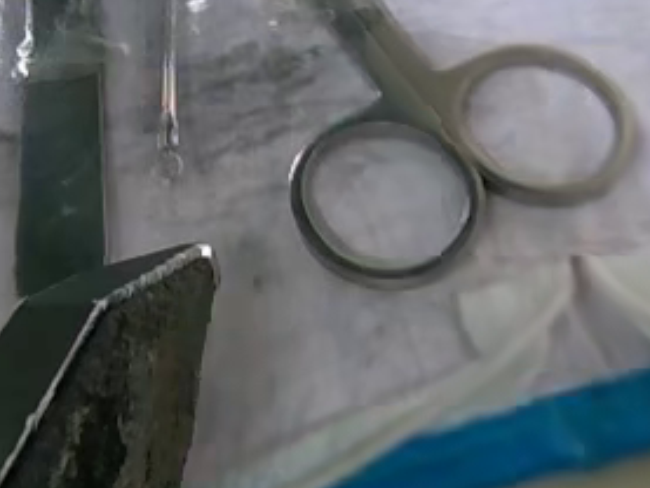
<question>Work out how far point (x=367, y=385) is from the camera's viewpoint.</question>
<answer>10.2 cm</answer>
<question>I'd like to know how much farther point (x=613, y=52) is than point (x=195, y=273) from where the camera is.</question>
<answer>2.7 cm</answer>
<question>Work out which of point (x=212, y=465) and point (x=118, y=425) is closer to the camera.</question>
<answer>point (x=118, y=425)</answer>
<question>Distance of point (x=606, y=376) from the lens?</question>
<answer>10.1 cm</answer>
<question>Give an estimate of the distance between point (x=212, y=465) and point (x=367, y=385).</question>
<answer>1.8 cm</answer>
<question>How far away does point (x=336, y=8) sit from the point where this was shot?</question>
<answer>13.7 cm</answer>
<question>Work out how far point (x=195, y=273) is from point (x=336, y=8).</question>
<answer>5.6 cm</answer>
